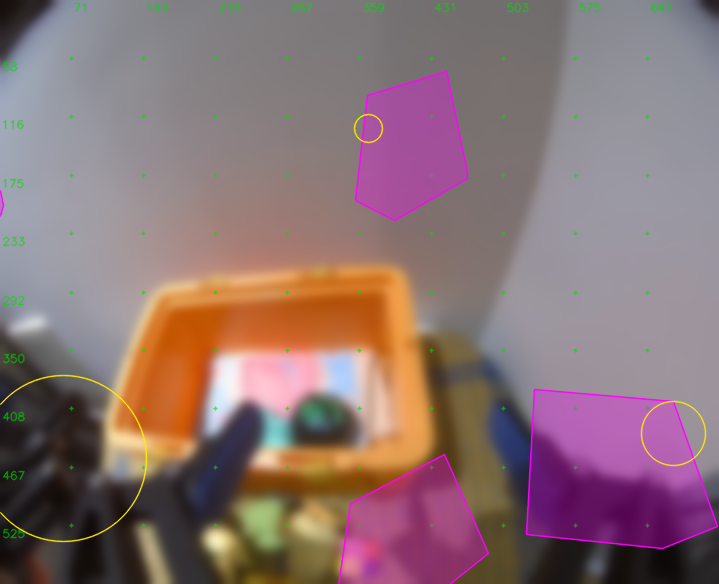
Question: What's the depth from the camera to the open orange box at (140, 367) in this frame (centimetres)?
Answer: 26.2

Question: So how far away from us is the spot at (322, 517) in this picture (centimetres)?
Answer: 25.2

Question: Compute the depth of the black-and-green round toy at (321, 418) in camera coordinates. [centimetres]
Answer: 30.3

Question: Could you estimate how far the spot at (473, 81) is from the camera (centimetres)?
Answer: 24.4

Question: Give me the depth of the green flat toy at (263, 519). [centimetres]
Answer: 25.2

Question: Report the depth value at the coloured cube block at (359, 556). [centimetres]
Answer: 22.1

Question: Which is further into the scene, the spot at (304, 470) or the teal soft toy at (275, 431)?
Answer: teal soft toy at (275, 431)

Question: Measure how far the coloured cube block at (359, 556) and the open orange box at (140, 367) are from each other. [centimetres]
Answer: 31.1

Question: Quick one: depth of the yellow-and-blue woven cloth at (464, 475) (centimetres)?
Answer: 28.7

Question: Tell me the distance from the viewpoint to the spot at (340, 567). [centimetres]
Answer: 21.4

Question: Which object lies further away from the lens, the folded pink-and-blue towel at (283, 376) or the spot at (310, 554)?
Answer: folded pink-and-blue towel at (283, 376)

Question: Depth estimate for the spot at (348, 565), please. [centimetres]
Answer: 21.5

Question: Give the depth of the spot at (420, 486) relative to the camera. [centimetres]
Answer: 28.1

